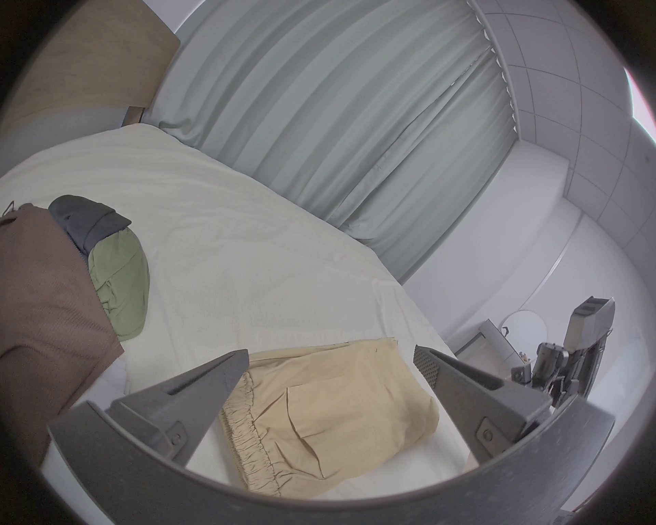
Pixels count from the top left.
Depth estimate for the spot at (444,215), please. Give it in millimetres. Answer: approx. 1699mm
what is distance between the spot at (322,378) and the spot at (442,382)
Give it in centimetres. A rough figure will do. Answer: approx. 22cm
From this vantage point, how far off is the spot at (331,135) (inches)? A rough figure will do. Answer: approx. 37in
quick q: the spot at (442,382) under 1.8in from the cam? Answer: nope
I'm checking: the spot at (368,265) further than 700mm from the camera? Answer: yep
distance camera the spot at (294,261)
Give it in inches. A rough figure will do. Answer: approx. 21in
